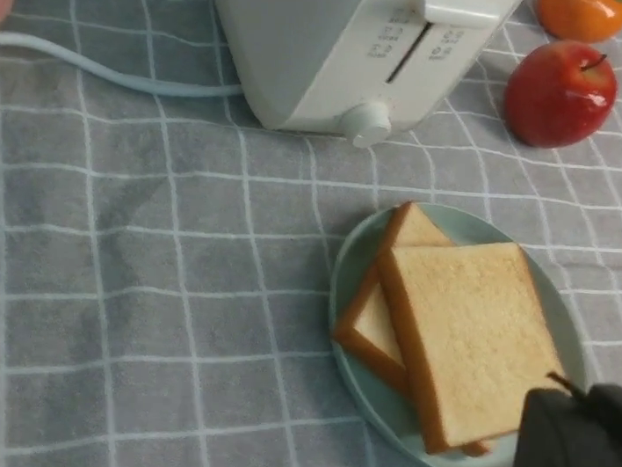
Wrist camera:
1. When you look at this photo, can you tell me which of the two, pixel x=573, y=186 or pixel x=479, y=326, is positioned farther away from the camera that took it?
Pixel x=573, y=186
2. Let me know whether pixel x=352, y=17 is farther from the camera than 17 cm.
Yes
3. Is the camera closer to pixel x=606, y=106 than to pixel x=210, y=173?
No
